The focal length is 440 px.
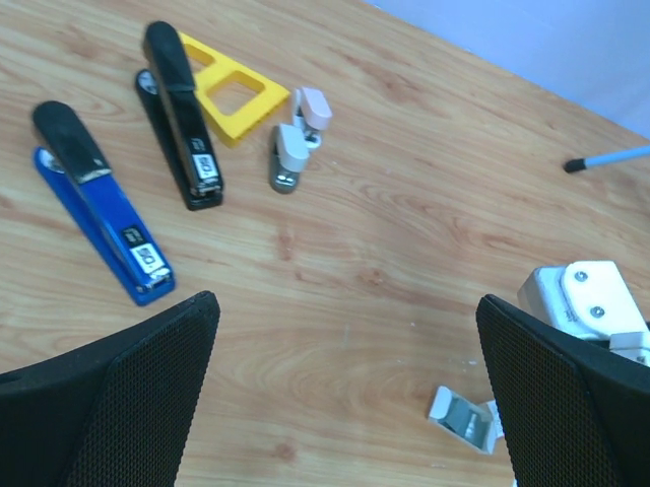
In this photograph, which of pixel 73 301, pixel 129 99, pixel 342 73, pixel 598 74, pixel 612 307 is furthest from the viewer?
pixel 598 74

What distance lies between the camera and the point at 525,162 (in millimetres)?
591

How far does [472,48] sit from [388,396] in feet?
1.814

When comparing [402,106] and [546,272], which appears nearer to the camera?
[546,272]

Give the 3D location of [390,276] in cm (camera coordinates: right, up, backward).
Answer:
(6.4, -3.2, -42.1)

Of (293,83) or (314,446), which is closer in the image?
(314,446)

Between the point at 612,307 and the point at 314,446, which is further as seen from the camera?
the point at 314,446

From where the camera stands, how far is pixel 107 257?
12.92 inches

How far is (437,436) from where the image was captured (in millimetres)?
363

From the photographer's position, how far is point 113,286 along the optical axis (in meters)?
0.327

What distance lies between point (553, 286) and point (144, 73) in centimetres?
38.6

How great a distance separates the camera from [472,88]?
2.058 ft

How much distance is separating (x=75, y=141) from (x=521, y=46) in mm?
631

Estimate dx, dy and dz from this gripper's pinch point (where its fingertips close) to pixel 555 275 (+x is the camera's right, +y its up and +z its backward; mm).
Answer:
(106, 4, -59)

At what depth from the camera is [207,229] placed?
1.231ft

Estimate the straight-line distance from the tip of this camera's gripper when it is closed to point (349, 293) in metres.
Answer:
0.250

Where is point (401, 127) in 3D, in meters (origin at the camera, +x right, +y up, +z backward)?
(0.093, 0.141, -0.528)

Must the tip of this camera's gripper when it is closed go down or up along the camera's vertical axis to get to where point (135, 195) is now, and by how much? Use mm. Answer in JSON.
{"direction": "up", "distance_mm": 59}

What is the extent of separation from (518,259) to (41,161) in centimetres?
47.5

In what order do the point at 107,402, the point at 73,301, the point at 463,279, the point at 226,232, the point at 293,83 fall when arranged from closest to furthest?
1. the point at 107,402
2. the point at 73,301
3. the point at 226,232
4. the point at 463,279
5. the point at 293,83

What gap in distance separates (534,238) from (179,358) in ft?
1.663

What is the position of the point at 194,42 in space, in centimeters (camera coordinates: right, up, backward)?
(-13.0, 20.2, -44.5)

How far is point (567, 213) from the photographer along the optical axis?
0.576 m

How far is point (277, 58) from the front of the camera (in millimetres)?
503

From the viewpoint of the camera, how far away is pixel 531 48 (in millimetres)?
654

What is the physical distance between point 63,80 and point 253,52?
7.59 inches

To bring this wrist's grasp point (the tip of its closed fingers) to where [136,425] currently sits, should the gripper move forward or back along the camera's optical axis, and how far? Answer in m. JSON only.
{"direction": "back", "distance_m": 0.053}
